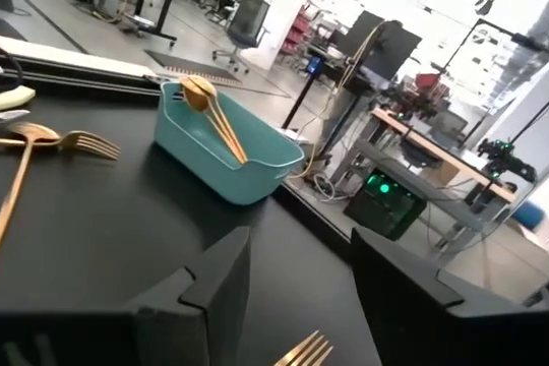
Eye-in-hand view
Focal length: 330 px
Fingertip proximity: the thin gold utensil handle @ <10, 198> or the gold fork @ <311, 347>?
(A) the thin gold utensil handle
(B) the gold fork
(B) the gold fork

Determine how far the end effector tips are from the teal bin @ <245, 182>.
(A) 31.1 cm
(B) 10.5 cm
(C) 6.1 cm
(D) 18.1 cm
(A) 31.1 cm

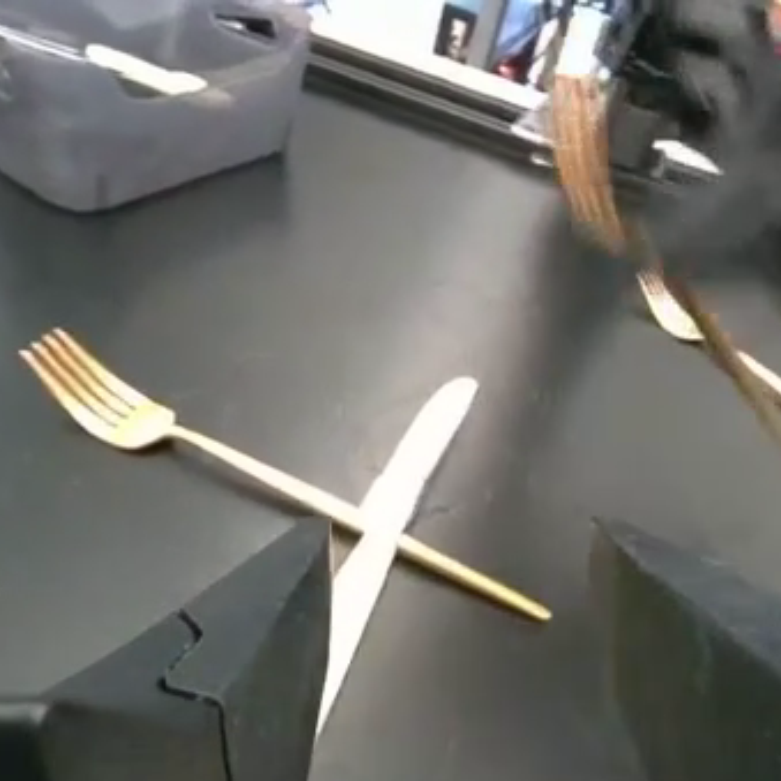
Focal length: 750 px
Fingertip proximity: the knife @ <390, 505> or the grey bin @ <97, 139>?
(A) the grey bin
(B) the knife
(B) the knife

